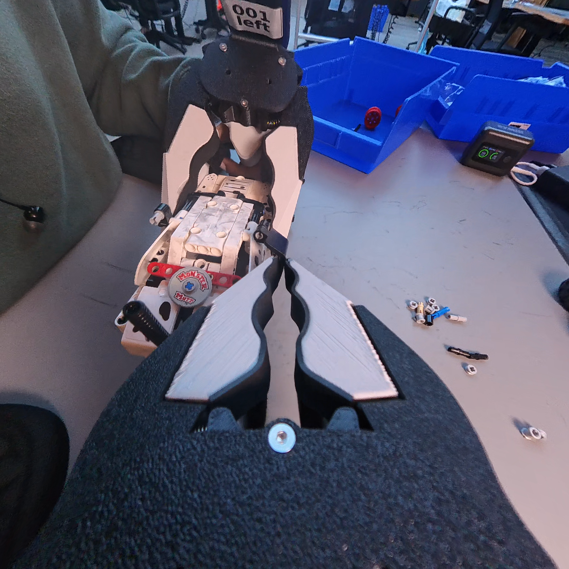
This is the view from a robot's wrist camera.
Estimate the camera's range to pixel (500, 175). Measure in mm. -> approx. 407 mm
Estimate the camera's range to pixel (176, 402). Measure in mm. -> approx. 63 mm
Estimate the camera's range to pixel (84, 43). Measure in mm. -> approx. 256 mm
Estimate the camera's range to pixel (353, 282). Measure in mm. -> approx. 248 mm
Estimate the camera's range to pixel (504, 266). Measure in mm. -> approx. 282 mm
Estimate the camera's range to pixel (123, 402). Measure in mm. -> approx. 62 mm
